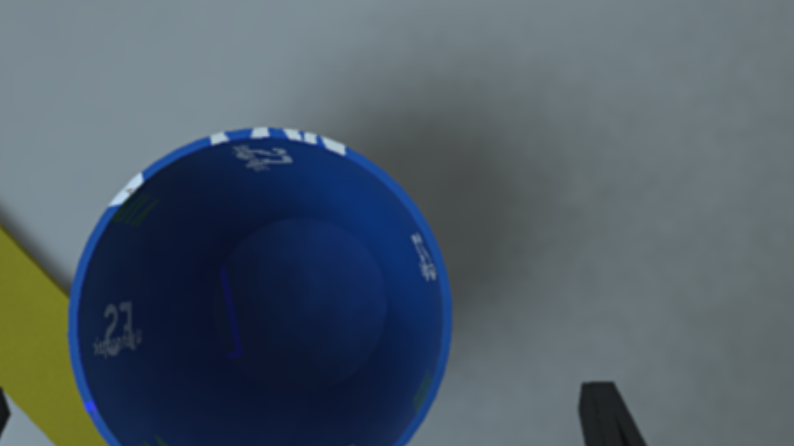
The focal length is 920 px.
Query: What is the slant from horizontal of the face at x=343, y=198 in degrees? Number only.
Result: 75
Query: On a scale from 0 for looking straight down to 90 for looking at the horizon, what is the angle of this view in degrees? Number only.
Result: 3
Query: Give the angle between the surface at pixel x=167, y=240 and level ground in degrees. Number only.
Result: 80
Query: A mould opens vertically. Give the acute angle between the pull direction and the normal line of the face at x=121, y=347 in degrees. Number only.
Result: 85
